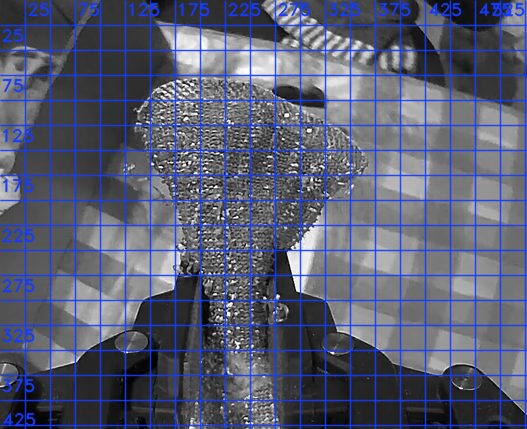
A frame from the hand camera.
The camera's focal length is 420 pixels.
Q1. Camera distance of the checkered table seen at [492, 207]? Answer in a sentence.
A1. Measured from the camera, the checkered table seen at [492, 207] is 29.4 cm away.

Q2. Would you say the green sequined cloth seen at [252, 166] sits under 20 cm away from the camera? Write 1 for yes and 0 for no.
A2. 1

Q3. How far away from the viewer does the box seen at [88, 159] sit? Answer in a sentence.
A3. The estimated depth of the box seen at [88, 159] from the camera is 31.1 cm.

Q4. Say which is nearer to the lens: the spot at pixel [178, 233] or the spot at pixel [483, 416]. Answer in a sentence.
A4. Of the spot at pixel [178, 233] and the spot at pixel [483, 416], nearest the camera position is the spot at pixel [483, 416].

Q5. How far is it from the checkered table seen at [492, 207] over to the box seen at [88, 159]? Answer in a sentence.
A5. The real-world distance between the checkered table seen at [492, 207] and the box seen at [88, 159] is approximately 31.8 cm.

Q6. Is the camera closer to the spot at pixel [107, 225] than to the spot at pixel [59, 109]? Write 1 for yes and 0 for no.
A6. 0

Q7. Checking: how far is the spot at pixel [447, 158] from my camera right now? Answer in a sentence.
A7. The distance from the camera to the spot at pixel [447, 158] is 30.7 cm.

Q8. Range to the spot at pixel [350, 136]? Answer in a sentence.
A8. By my estimate, the spot at pixel [350, 136] is 32.1 cm from the camera.

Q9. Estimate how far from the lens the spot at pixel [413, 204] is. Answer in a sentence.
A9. Relative to the camera, the spot at pixel [413, 204] sits at a depth of 30.4 cm.

